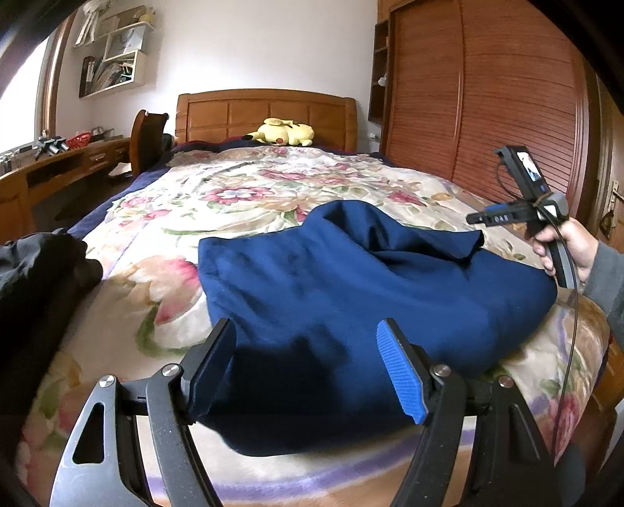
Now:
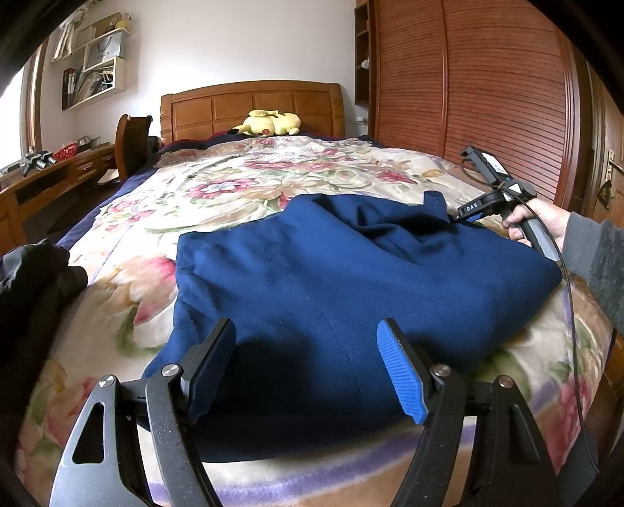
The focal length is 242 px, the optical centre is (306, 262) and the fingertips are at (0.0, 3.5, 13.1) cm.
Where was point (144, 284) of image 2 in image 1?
[165, 284]
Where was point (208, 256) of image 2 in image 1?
[232, 263]
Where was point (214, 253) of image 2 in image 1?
[239, 261]
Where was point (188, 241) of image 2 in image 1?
[211, 246]
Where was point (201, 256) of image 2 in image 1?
[226, 263]
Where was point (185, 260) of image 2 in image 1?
[208, 265]
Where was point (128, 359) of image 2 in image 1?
[151, 359]
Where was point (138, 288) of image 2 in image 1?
[159, 288]
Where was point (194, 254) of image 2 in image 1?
[216, 259]
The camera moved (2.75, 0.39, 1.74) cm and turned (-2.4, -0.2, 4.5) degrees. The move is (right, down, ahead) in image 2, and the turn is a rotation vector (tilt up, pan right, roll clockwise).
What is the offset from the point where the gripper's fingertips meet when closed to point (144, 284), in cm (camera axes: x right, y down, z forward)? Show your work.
Same point in image 1: (165, 284)
Lens distortion: too large to triangulate
Depth by eye ≈ 25.6 cm
Right of the camera ≈ -20.5 cm
Down from the camera ≈ 2.7 cm
From the fingertips = (right, down, depth) - fingertips = (-20.5, 2.7, 25.6) - (0.0, 3.5, 13.1) = (-20.5, -0.8, 12.5) cm
Would the fingertips close on that exact spot? no
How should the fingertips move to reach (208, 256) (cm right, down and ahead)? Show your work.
Same point in image 1: (232, 263)
Lens distortion: too large to triangulate
Depth by eye ≈ 25.4 cm
Right of the camera ≈ -10.9 cm
Down from the camera ≈ -0.8 cm
From the fingertips = (right, down, depth) - fingertips = (-10.9, -0.8, 25.4) - (0.0, 3.5, 13.1) = (-10.9, -4.3, 12.3) cm
Would the fingertips close on that exact spot? no
